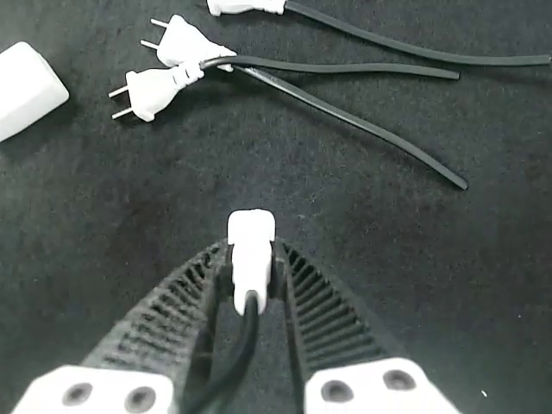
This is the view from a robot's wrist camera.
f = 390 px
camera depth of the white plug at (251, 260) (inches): 5
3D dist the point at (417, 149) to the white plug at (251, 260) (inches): 4
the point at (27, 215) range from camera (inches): 8
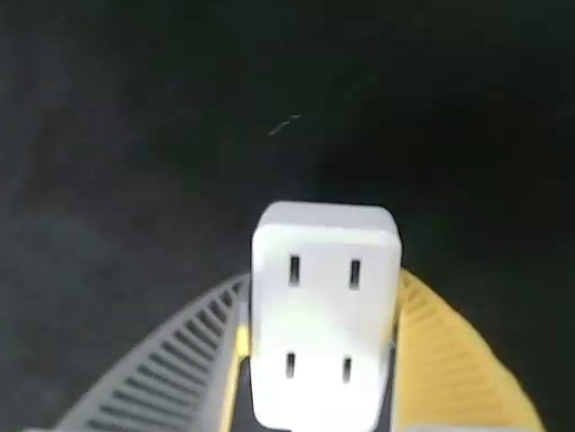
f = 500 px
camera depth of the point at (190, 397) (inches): 3
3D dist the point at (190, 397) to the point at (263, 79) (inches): 3
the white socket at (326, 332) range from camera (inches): 4
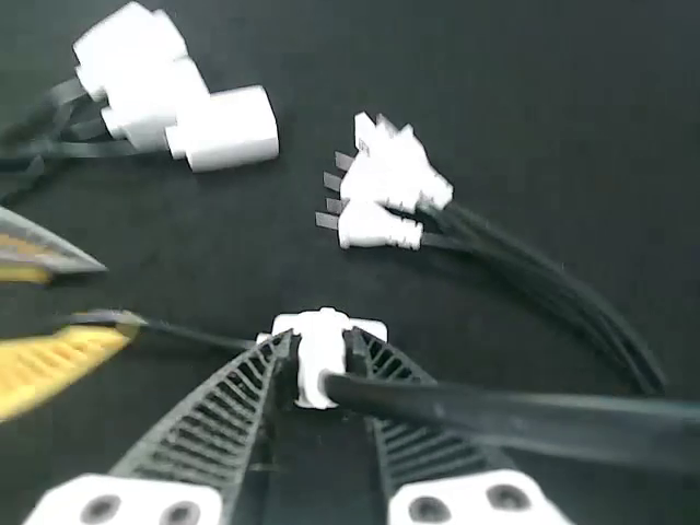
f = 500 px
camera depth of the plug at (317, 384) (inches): 5
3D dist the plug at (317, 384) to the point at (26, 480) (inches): 6
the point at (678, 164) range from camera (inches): 10
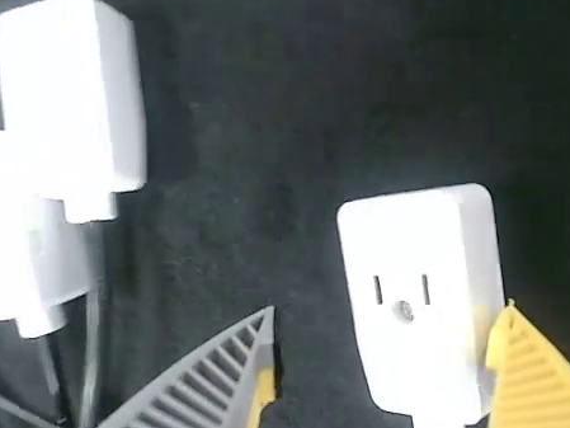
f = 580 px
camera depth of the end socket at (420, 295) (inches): 5
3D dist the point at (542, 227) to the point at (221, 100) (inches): 4
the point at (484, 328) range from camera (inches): 5
